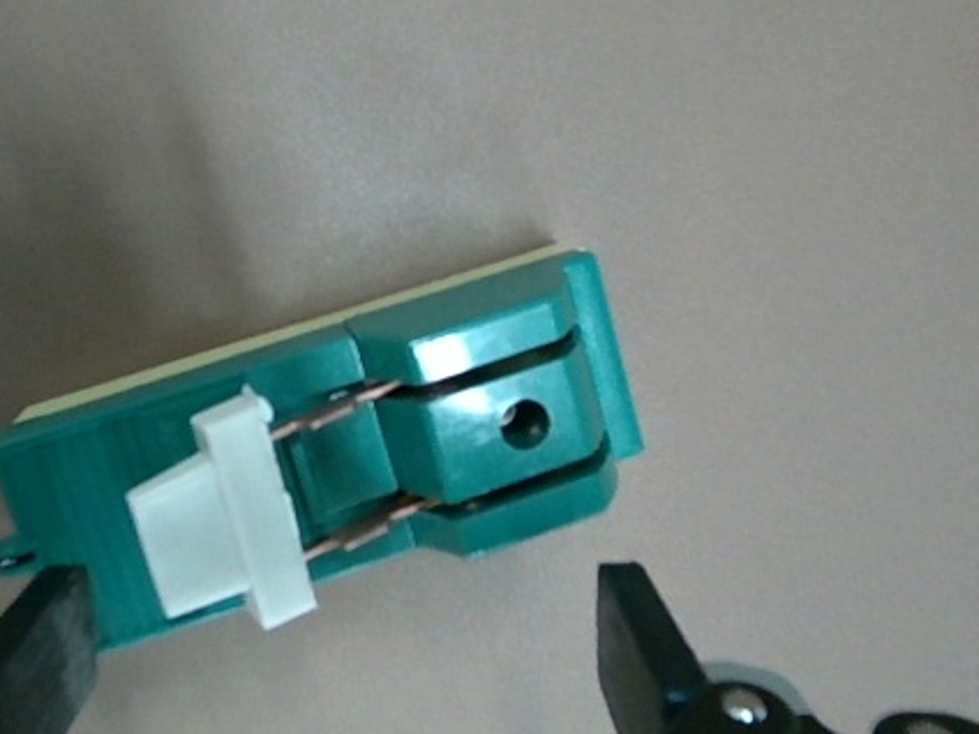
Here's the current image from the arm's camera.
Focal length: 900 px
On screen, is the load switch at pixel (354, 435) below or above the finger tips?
above
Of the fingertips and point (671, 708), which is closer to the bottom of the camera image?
point (671, 708)
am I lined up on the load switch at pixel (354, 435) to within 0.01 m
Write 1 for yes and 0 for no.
0
